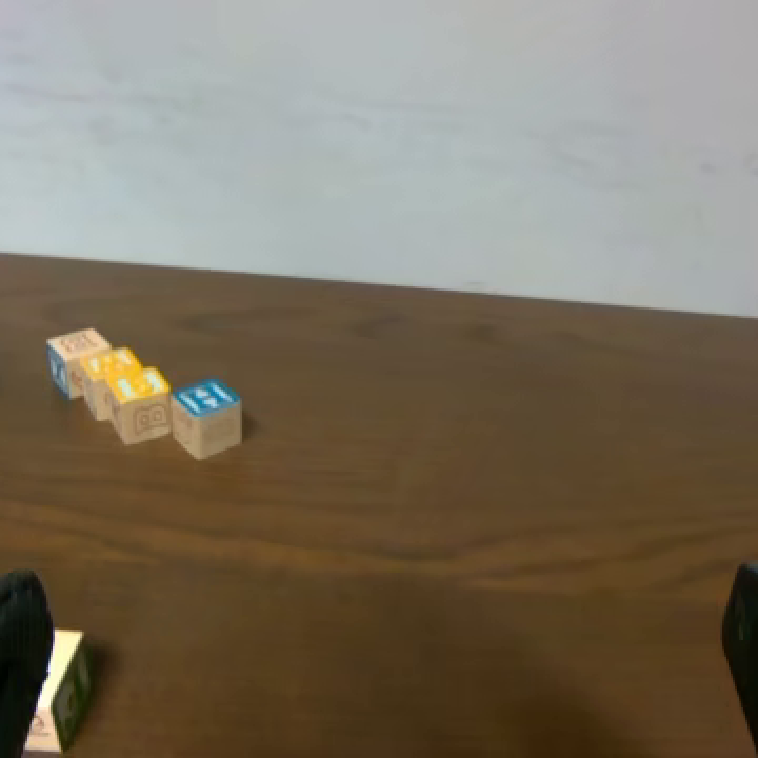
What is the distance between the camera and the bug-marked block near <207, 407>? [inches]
approximately 14.9 in
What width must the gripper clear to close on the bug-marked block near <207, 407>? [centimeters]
approximately 3.7 cm
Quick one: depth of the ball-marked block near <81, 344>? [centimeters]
approximately 42.3 cm
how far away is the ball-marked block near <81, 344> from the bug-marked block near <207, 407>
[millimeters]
approximately 107 mm
